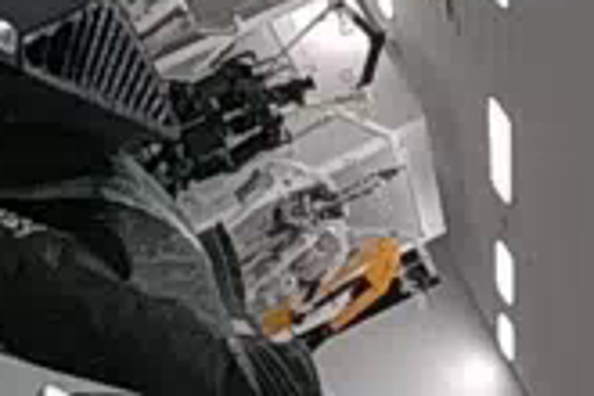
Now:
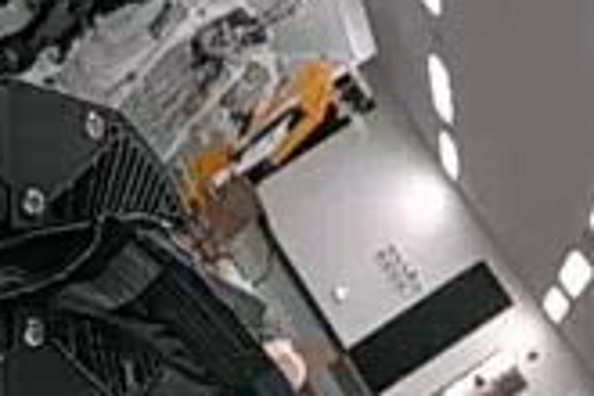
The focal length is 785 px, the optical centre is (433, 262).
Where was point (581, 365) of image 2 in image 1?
out of view
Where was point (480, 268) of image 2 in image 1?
out of view
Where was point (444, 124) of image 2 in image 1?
[504, 305]
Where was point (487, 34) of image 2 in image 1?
[555, 227]
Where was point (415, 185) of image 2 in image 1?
[470, 363]
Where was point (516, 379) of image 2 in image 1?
out of view
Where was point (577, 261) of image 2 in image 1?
out of view
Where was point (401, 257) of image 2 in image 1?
out of view
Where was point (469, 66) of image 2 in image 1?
[534, 255]
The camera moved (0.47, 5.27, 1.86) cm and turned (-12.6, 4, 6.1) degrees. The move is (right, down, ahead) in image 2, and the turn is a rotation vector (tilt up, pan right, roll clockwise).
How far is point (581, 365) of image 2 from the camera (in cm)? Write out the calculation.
Match in image 1: out of view, so can't triangulate
Depth ≈ 930.9 cm
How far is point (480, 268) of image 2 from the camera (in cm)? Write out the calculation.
Match in image 1: out of view, so can't triangulate
Depth ≈ 912.9 cm
